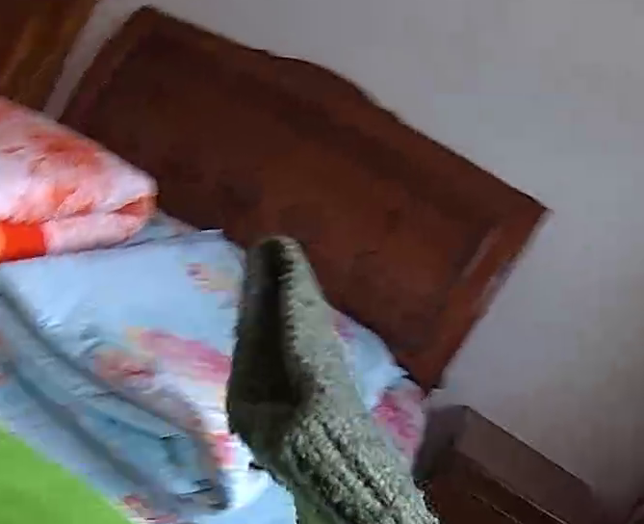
Input: Is the spot at (478, 481) farther from the camera than the spot at (384, 9)? Yes or no?
Output: no
Input: Is the spot at (94, 103) farther from the camera than the spot at (551, 381)? Yes or no?
Output: yes
Input: How far off is the spot at (425, 216) from whoever took this picture (feet)?
Output: about 5.2 feet
Input: If I'm looking through this camera, how far away is the spot at (268, 204) (feet)?
Output: about 5.5 feet
Input: Depth to the spot at (431, 101), please. Measure in feet.
Output: about 5.5 feet
Input: How far is the spot at (268, 204) away from the spot at (551, 381) (feet)?
Output: about 3.1 feet
Input: Find the distance between the spot at (425, 216) and the spot at (94, 103). Measure in feet.
Output: about 3.7 feet
Input: How long would a straight line from the spot at (478, 481) to the spot at (384, 9) be (feet)?
Output: about 4.5 feet
